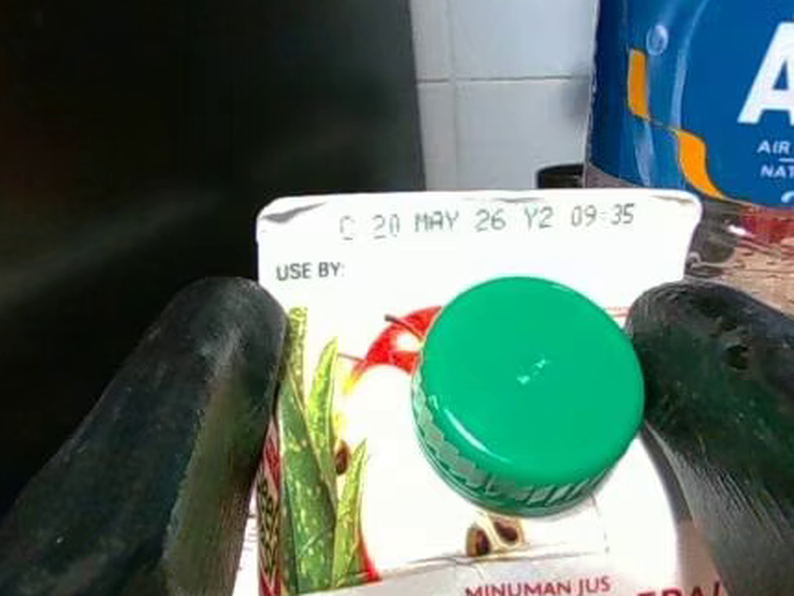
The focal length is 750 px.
Operator: What's the minimum gripper opening that fits around the green cap? No need to be exact.
Robot: 3 cm
Operator: What's the depth of the juice carton in this frame? No need to be exact.
Robot: 9 cm
